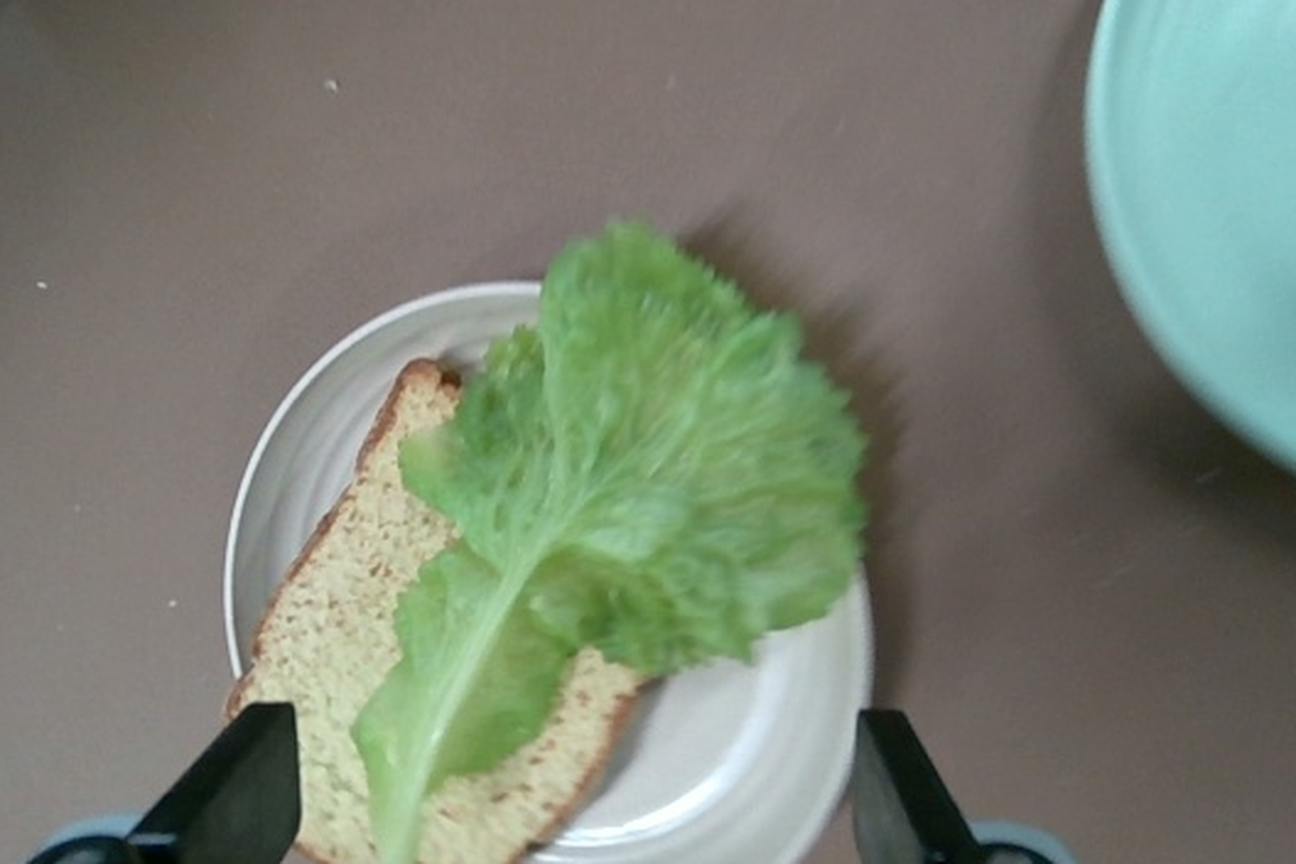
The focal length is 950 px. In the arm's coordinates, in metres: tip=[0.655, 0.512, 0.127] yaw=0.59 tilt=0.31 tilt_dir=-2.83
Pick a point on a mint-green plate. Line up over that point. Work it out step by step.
Mint-green plate: at (1257, 96)
Spot straight below the gripper: (702, 605)
Error right in the image ≈ 0.136 m
Error up in the image ≈ 0.127 m
Image right, in the arm's axes = (cos(yaw), sin(yaw)) = (cos(0.59), sin(0.59)) = (0.831, 0.556)
Image up, in the arm's axes = (-sin(yaw), cos(yaw)) = (-0.556, 0.831)
Move = error right × image right + error up × image up = 0.136 × (0.831, 0.556) + 0.127 × (-0.556, 0.831) = (0.042, 0.181) m
New position = tip + move = (0.655, 0.512) + (0.042, 0.181) = (0.697, 0.693) m
Length of the move = √(0.042² + 0.181²) = 0.186 m
Lined up to begin with (within 0.02 m)? 0.186 ≥ 0.02, so no
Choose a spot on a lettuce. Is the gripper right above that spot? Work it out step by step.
Lettuce: at (646, 465)
Spot straight below the gripper: (702, 605)
Error right in the image ≈ -0.014 m
Error up in the image ≈ 0.036 m
Image right, in the arm's axes = (cos(yaw), sin(yaw)) = (cos(0.59), sin(0.59)) = (0.831, 0.556)
Image up, in the arm's axes = (-sin(yaw), cos(yaw)) = (-0.556, 0.831)
Move = error right × image right + error up × image up = -0.014 × (0.831, 0.556) + 0.036 × (-0.556, 0.831) = (-0.032, 0.022) m
New position = tip + move = (0.655, 0.512) + (-0.032, 0.022) = (0.623, 0.534) m
Length of the move = √((-0.032)² + 0.022²) = 0.039 m
Lined up (within 0.02 m)? 0.039 ≥ 0.02, so no
